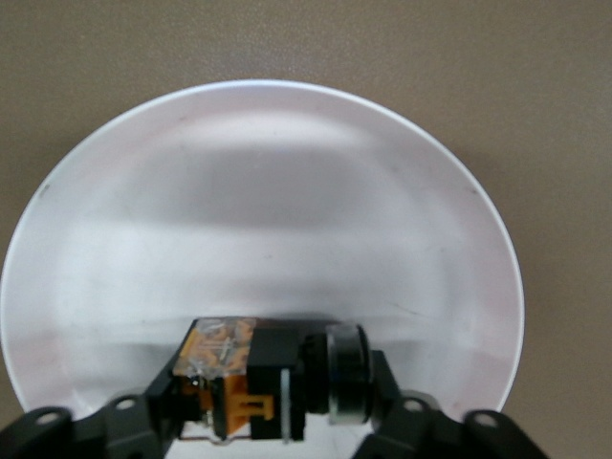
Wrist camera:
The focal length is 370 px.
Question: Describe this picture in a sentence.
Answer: A black gripper is holding a small black, orange and clear component over a round white plate on a brownish surface.

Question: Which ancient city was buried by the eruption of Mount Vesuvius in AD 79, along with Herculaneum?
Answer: Pompeii

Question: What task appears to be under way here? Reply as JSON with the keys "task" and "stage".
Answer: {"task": "moving a small switch-like part to or from a white plate", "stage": "part between the gripper's fingers, over the plate"}

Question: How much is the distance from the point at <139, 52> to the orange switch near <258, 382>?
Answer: Approximately 11.5 cm

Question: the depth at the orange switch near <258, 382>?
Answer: Approximately 11.6 cm

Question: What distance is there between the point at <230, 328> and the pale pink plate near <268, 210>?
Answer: Approximately 4.6 cm

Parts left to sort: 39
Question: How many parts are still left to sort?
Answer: There are 39 parts left to sort.

